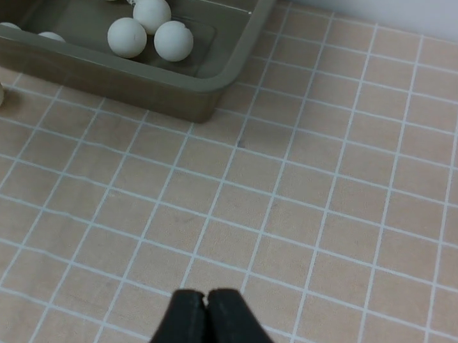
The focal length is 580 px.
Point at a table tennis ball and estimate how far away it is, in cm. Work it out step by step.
Location: (172, 36)
Edges: (173, 21), (173, 61)
Size in pixels = 61 - 21 = 40 px
Physical size ≈ 3.9 cm
Distance = focal length * physical size / size in pixels = 580 * 3.9 / 40 = 56.5 cm
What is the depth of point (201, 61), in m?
0.605
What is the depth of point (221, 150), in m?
0.544
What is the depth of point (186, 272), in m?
0.480
